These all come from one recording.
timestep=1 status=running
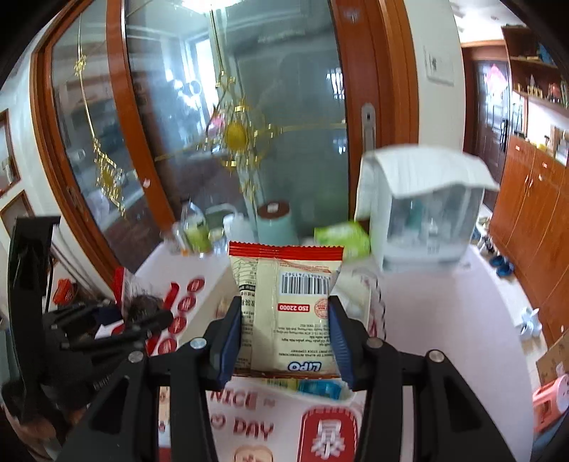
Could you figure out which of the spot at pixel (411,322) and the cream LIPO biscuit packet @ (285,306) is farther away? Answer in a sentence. The spot at pixel (411,322) sits farther back.
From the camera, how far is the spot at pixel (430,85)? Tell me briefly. 333 mm or so.
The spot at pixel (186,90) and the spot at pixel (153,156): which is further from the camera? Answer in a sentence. The spot at pixel (153,156) is more distant.
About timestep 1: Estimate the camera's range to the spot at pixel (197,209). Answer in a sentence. It's about 619 mm away.
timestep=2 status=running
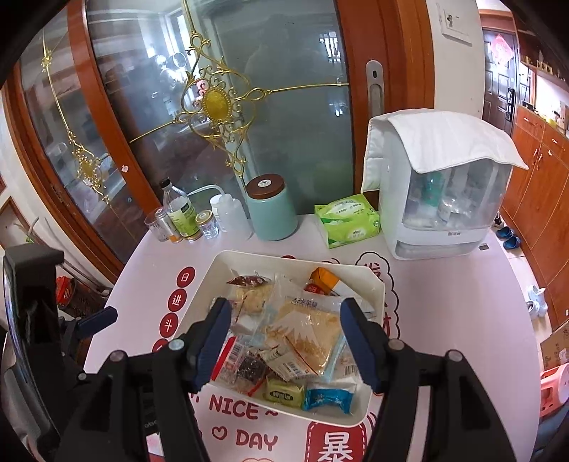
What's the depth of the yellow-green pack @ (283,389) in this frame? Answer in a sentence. Its depth is about 279 mm.
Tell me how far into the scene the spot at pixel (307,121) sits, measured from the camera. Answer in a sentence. I'd estimate 431 mm.
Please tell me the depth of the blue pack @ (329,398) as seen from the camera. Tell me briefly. 263 mm, roughly.
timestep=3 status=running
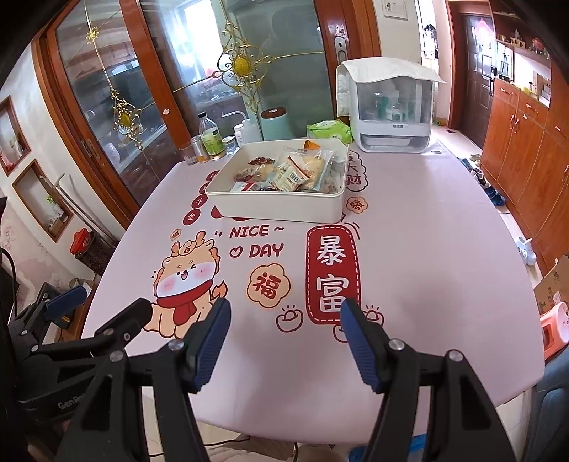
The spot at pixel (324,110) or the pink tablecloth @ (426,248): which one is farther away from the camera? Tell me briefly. Probably the spot at pixel (324,110).
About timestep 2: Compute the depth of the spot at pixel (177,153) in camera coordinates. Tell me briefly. About 497 mm from the camera.
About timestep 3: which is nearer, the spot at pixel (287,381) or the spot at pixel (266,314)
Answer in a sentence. The spot at pixel (287,381) is closer.
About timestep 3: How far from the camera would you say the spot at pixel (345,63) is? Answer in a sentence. That's 411 mm.
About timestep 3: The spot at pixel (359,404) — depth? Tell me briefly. 230 mm or so.
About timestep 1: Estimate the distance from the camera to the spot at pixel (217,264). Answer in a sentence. The depth is 629 mm.
